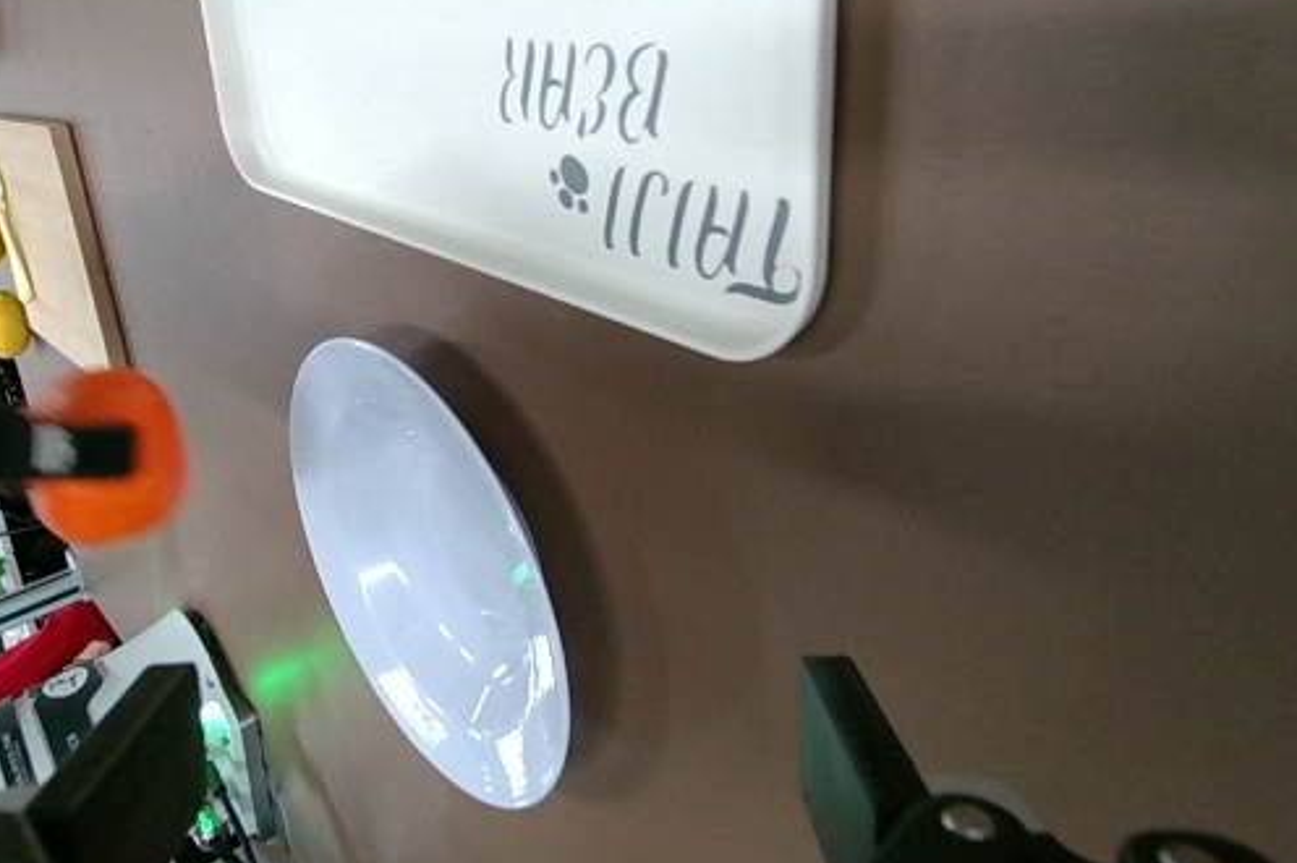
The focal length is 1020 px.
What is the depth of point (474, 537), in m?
0.447
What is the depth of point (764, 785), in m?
0.350
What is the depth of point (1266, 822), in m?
0.218
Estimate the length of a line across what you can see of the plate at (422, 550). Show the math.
Physical size ≈ 21.4 cm
Opposite edges: (337, 340), (524, 806)
Size in the image = √((524 − 337)² + (806 − 340)²) = 502 px
